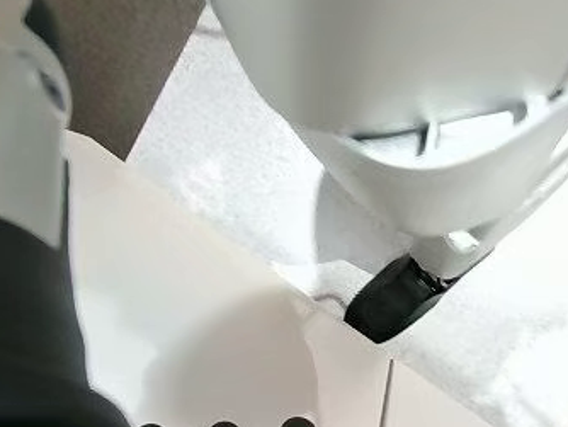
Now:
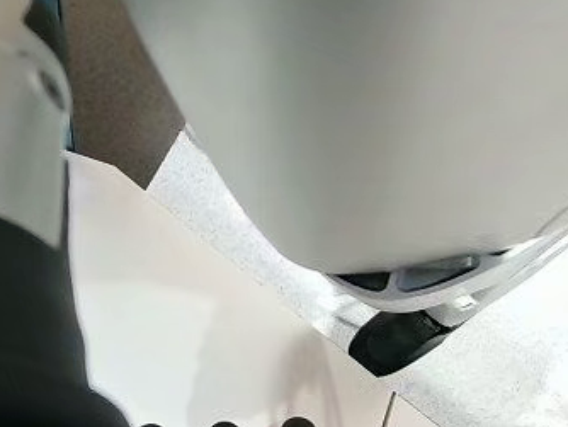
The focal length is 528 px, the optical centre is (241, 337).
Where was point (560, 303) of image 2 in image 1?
[552, 259]
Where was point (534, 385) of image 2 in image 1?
[530, 343]
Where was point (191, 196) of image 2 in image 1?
[172, 168]
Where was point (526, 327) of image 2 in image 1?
[519, 285]
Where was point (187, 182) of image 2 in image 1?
[167, 154]
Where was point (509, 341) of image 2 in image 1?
[503, 300]
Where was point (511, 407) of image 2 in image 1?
[507, 366]
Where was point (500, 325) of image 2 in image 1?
[494, 285]
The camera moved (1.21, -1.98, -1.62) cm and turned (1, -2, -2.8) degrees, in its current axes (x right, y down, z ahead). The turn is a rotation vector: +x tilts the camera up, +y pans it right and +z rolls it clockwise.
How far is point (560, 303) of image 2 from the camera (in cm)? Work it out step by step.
In image 1: (552, 259)
Lens distortion: too large to triangulate
Estimated depth ~ 56.7 cm
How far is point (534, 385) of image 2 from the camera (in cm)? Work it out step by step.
In image 1: (530, 343)
Lens distortion: too large to triangulate
Estimated depth ~ 57.8 cm
